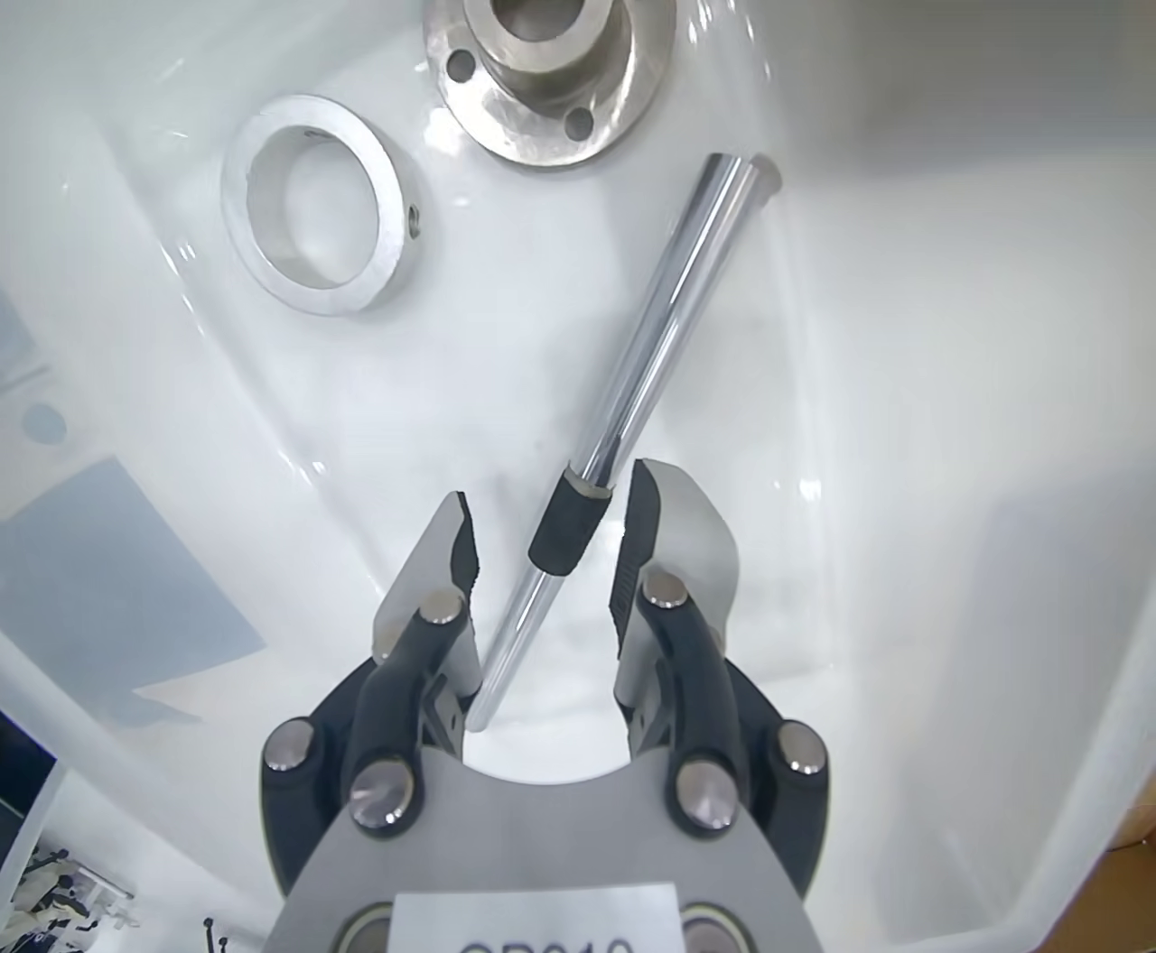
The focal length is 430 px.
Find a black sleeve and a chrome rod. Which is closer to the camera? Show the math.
Black sleeve: pixel (571, 526), depth ≈ 15.1 cm
Chrome rod: pixel (671, 307), depth ≈ 12.4 cm
Comparison: 12.4 < 15.1
Closer to the camera: chrome rod
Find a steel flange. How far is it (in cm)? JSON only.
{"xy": [551, 83], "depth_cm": 10.1}
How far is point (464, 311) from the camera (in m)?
0.136
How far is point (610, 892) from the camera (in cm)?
4.9
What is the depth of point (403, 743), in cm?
6.4
